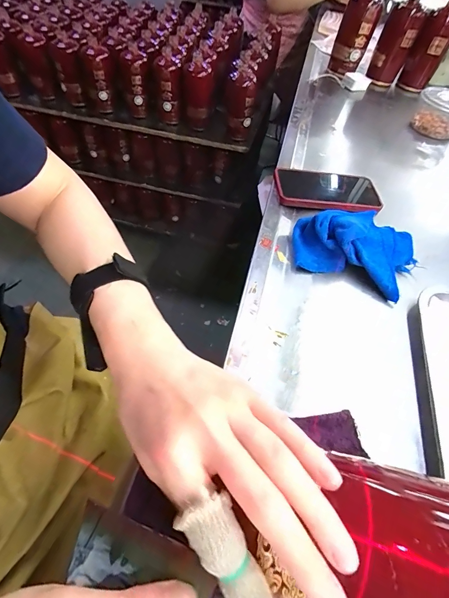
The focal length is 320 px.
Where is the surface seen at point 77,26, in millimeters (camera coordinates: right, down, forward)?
(-444, -827, 929)

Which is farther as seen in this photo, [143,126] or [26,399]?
[143,126]

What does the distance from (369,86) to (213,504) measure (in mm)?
1047

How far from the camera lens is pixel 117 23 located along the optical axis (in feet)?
3.210

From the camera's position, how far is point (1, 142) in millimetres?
245

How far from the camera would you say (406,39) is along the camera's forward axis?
2.548 feet

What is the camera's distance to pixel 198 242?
4.269ft

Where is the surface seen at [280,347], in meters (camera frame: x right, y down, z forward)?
(0.061, 0.052, 0.363)

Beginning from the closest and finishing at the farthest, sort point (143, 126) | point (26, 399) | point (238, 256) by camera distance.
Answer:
point (26, 399) → point (143, 126) → point (238, 256)

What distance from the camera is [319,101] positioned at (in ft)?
2.691

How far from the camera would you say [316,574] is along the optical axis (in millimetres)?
151

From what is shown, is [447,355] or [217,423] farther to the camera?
[447,355]

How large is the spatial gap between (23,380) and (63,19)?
1271 millimetres

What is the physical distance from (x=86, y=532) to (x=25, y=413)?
0.550ft

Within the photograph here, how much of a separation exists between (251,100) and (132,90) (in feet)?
1.160

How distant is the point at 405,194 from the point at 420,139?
26.7 centimetres

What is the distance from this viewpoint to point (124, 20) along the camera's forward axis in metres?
0.995

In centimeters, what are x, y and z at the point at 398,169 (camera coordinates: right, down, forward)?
(48.0, -36.1, 88.4)

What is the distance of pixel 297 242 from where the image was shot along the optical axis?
443 mm

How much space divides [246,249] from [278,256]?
82.2cm

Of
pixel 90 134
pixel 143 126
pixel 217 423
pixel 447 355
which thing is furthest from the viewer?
pixel 90 134

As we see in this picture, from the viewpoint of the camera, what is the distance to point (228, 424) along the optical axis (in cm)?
18.3

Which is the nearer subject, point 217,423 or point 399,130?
point 217,423
